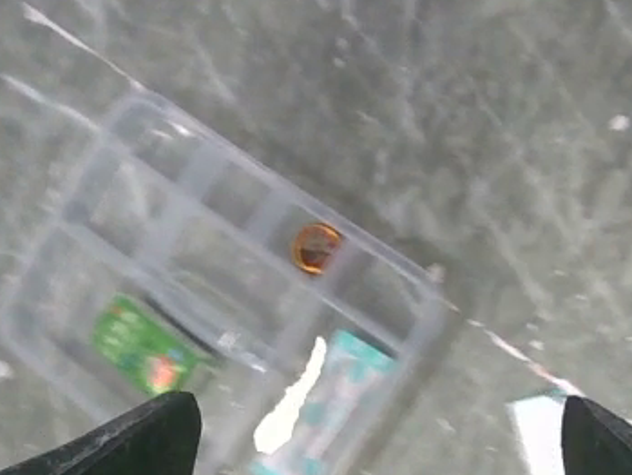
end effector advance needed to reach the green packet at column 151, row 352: 13.7 centimetres
